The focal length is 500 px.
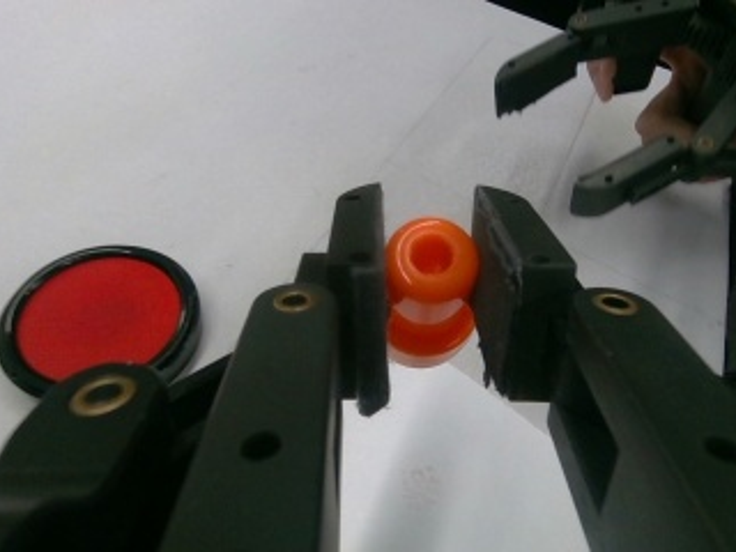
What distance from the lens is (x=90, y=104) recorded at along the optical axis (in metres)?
0.279

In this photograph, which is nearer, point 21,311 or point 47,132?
point 21,311

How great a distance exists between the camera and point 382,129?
0.302 metres

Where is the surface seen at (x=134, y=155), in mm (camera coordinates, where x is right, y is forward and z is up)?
(-119, 261, 62)

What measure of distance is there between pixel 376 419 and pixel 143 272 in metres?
0.110

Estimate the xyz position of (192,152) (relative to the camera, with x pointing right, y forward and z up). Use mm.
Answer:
(-92, 267, 65)

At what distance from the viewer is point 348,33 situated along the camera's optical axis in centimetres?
36.3

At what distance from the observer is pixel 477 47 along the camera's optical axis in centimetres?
37.8

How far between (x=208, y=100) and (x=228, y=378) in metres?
0.270

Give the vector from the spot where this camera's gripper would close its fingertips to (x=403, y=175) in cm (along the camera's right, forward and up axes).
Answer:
(1.0, 17.3, 5.2)

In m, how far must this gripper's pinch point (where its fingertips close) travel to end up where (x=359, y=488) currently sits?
0.108

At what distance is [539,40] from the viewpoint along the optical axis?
39.8 centimetres

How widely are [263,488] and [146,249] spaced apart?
0.607 feet

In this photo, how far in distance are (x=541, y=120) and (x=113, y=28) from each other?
11.17 inches

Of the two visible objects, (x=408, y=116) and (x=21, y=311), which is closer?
(x=21, y=311)

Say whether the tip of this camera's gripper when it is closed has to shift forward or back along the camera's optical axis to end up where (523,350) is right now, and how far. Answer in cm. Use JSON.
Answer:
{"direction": "back", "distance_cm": 2.1}

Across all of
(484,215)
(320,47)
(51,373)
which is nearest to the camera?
(484,215)

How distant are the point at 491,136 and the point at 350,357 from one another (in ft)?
0.858

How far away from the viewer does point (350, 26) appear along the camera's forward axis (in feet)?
1.211

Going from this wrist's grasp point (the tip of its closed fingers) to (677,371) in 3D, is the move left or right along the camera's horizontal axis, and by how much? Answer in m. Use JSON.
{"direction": "right", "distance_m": 0.029}

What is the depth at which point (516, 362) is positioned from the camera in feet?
0.286

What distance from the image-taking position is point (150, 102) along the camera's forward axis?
11.31 inches

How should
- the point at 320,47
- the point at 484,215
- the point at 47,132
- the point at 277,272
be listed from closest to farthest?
the point at 484,215 < the point at 277,272 < the point at 47,132 < the point at 320,47

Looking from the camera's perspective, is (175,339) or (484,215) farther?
(175,339)

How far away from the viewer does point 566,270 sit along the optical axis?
8.1 cm

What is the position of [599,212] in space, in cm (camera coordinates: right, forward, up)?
(8.8, 18.5, 2.4)

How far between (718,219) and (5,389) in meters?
0.373
